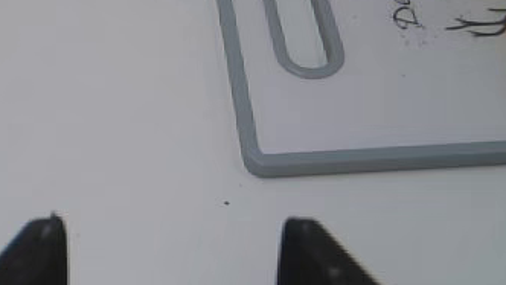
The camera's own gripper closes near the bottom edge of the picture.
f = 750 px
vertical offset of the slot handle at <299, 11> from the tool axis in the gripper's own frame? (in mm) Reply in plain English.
In the tool frame, the vertical correction needed to align with the slot handle at <299, 11> is 52 mm down.
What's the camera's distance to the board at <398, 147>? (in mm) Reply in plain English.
In camera coordinates, the board at <398, 147> has a depth of 397 mm.
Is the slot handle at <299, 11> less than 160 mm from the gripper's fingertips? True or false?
False
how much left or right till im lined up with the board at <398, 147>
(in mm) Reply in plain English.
The off-center distance of the board at <398, 147> from the gripper centerline is 123 mm right.
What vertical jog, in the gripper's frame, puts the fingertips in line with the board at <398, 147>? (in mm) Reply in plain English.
In the tool frame, the vertical correction needed to align with the board at <398, 147> is 101 mm down.
